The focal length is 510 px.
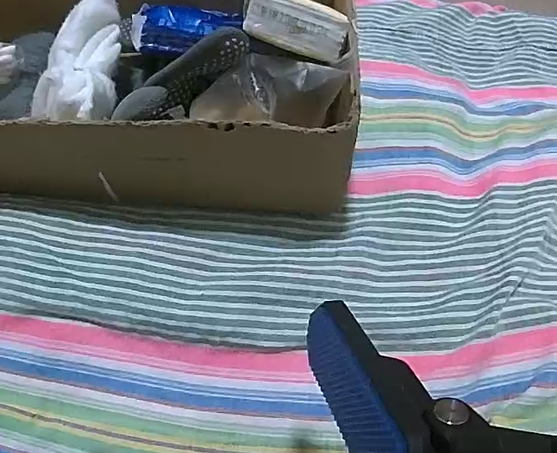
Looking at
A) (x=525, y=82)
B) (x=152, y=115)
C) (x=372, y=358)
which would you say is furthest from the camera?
(x=525, y=82)

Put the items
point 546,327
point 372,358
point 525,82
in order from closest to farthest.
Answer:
point 372,358 → point 546,327 → point 525,82

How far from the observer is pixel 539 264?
22.3 centimetres

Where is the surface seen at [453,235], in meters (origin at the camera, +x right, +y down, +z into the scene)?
(0.085, 0.006, 0.236)

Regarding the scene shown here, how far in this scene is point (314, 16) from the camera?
0.212m

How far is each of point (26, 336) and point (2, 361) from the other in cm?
1.9

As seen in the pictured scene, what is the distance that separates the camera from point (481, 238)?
9.14 inches

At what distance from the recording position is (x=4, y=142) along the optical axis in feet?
0.653

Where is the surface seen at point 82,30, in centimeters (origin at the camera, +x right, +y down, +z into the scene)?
(-9.3, -9.6, 22.3)

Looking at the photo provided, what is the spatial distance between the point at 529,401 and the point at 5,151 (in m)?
0.260

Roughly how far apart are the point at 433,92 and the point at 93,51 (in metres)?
0.194

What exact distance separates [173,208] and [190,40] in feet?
0.262

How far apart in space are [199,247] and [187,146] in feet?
0.175

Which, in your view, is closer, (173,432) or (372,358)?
(372,358)

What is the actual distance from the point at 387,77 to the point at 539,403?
19.6cm

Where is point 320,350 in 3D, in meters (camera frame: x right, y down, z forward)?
(0.011, 0.029, 0.119)

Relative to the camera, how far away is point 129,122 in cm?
18.3

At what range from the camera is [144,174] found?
21.8cm

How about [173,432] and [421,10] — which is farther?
[421,10]

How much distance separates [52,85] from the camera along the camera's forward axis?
200 millimetres

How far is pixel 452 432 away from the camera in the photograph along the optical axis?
8.0 cm

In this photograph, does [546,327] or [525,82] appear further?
[525,82]

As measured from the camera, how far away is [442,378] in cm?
20.2
